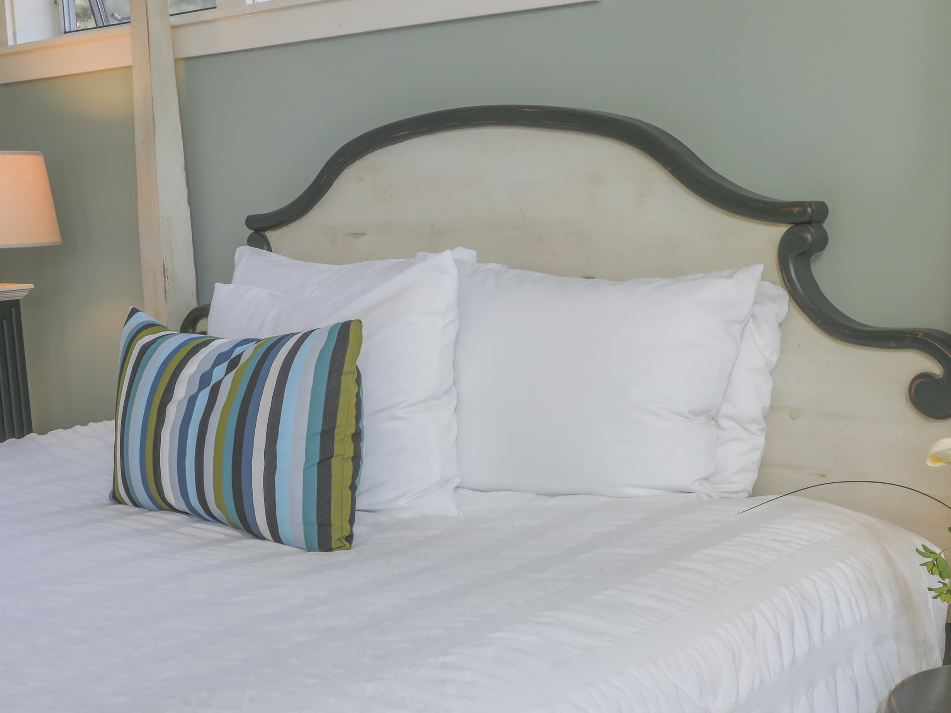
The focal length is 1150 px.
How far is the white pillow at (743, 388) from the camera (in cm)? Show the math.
Opposite edges: (766, 281), (728, 496)
Physical span ~ 35.7 cm
Apparent span = sqrt((766 - 728)**2 + (496 - 281)**2) = 218 px
Distance = focal length * physical span / apparent span = 1150 * 35.7 / 218 = 188.3 cm
